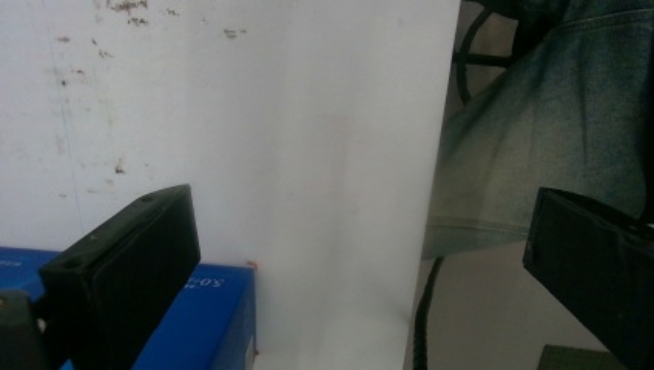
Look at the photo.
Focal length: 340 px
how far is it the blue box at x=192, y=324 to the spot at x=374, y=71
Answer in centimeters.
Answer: 21.7 cm
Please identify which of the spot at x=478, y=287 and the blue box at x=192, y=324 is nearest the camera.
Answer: the blue box at x=192, y=324
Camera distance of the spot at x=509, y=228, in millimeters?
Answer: 386 mm
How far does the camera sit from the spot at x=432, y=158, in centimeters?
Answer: 26.0 cm
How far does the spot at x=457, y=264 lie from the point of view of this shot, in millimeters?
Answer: 970 mm
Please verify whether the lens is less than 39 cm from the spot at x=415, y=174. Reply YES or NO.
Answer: YES
